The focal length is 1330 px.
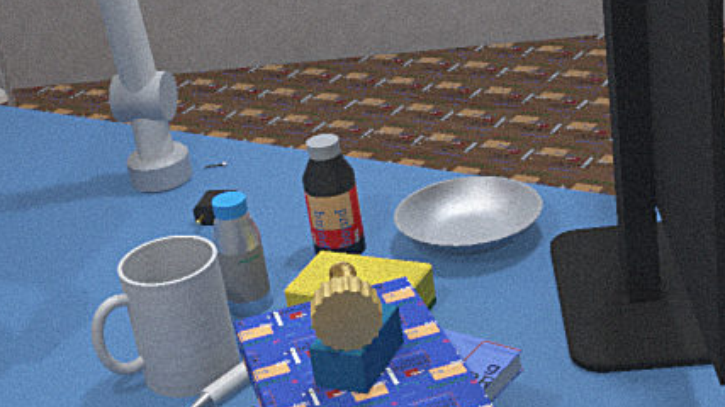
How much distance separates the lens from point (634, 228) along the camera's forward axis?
1078 millimetres

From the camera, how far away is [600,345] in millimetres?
1062

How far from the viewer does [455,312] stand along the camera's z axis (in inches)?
45.32

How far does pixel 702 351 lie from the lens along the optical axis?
1037 millimetres

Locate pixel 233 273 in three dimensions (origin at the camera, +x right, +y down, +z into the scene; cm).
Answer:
(-11.4, 6.2, 117.1)

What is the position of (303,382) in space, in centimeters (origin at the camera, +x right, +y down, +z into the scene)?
(-4.2, 12.6, 93.3)

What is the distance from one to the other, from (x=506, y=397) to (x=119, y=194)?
597 millimetres

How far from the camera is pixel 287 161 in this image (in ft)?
4.851

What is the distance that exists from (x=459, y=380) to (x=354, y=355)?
75mm

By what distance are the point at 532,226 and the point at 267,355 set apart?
1.270 ft

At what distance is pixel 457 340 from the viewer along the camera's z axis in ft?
3.316

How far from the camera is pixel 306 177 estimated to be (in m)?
1.234

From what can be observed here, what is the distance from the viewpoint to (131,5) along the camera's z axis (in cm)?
136.4

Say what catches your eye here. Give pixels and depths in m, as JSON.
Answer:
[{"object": "bowl", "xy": [467, 214], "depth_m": 1.299}, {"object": "bottle", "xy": [331, 199], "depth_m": 1.228}]

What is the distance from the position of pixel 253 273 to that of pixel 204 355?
0.119 metres
